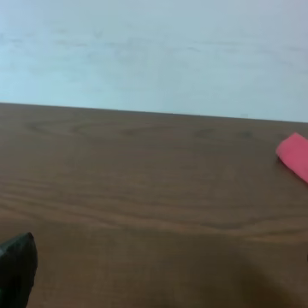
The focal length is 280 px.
1. Which is the more faraway one, the spot at pixel column 274, row 183 or the pale wall seen at column 173, row 51?
the pale wall seen at column 173, row 51
2. Next: depth of the spot at pixel column 65, row 110 minus depth of the spot at pixel column 241, row 227. No need to be exact.
roughly 298 millimeters
3. What depth does the camera see the spot at pixel column 73, row 226 at? No need to be exact.
roughly 332 millimeters
4. quick check: the spot at pixel column 271, row 176 or the spot at pixel column 33, row 212 closer to cam?
the spot at pixel column 33, row 212
